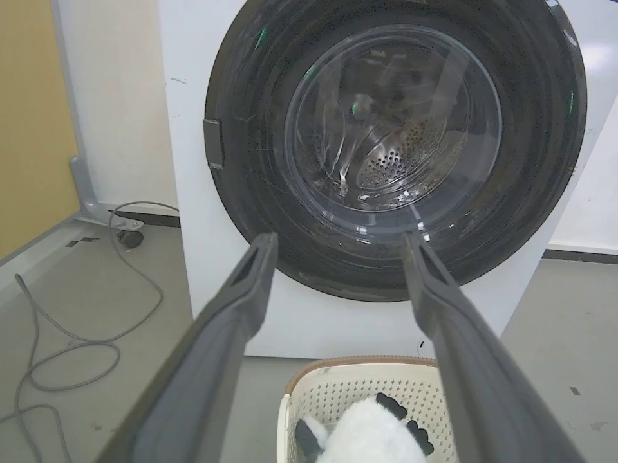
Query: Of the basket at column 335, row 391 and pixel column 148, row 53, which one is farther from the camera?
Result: Pixel column 148, row 53
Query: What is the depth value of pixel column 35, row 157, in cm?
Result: Approximately 88.1 cm
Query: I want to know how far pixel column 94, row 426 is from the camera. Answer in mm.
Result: Approximately 583 mm
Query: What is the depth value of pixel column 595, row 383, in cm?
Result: Approximately 65.6 cm
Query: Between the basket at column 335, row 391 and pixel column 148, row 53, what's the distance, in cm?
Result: Approximately 97.4 cm
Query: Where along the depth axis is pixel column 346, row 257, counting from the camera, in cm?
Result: Approximately 52.0 cm
